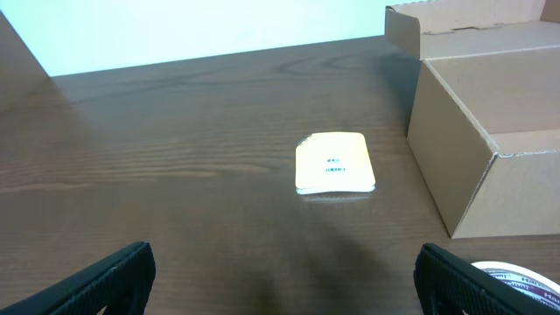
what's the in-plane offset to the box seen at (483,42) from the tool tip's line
0.215 metres to the right and 0.051 metres up to line up with the box seen at (483,42).
